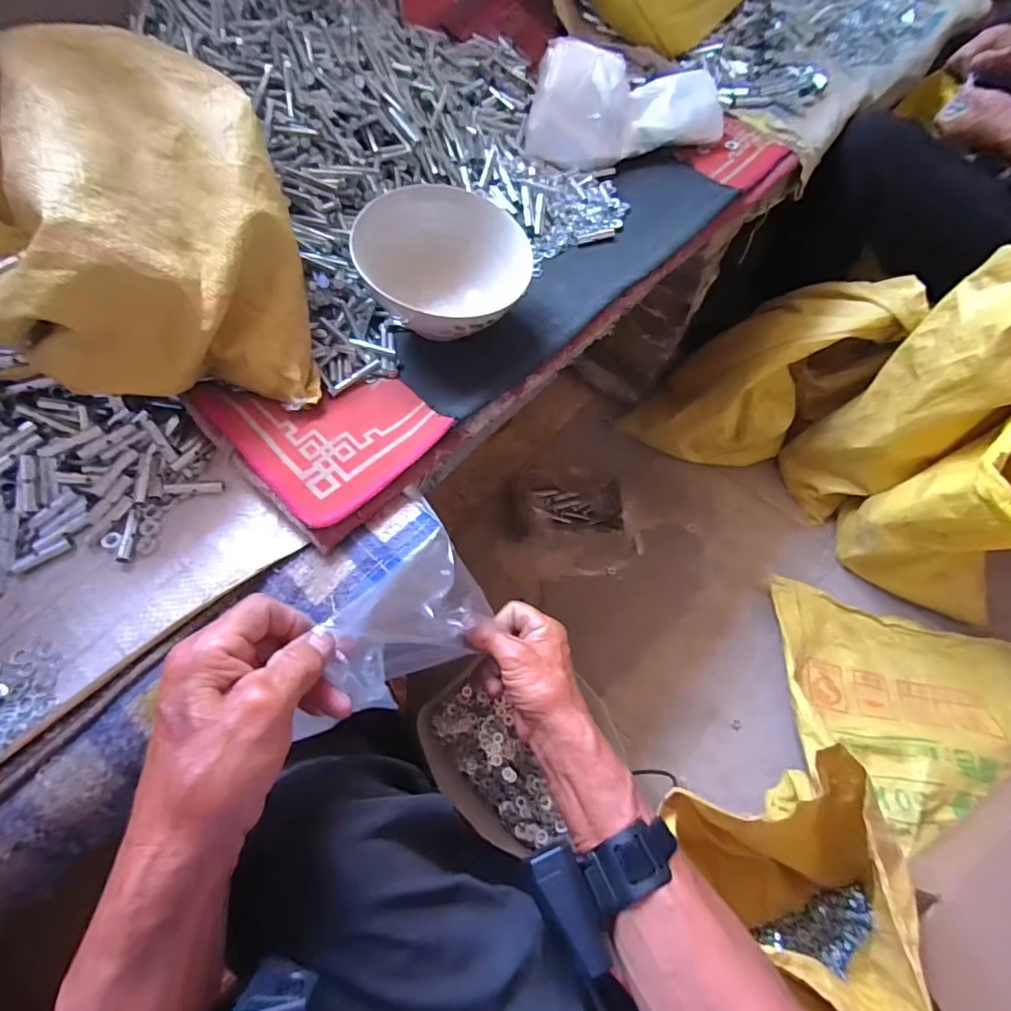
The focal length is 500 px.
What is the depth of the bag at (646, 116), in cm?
60.6
